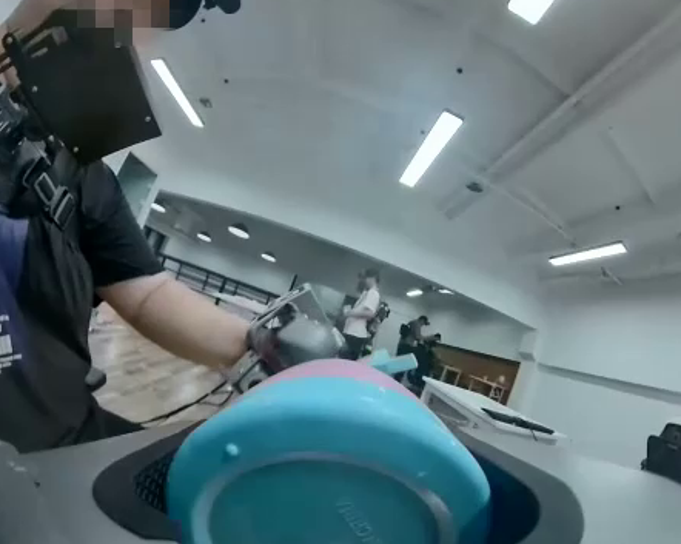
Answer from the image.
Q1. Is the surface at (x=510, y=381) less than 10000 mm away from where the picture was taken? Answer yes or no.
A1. yes

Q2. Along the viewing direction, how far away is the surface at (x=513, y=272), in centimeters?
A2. 610.4 cm or so.

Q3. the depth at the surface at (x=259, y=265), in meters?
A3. I'd say 7.847 m.

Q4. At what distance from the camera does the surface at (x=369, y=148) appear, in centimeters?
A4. About 506.2 cm from the camera.

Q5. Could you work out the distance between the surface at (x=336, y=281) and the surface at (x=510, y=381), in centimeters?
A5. My estimate is 662.7 cm.

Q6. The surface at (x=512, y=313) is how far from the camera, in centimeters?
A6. It's roughly 597.6 cm from the lens.

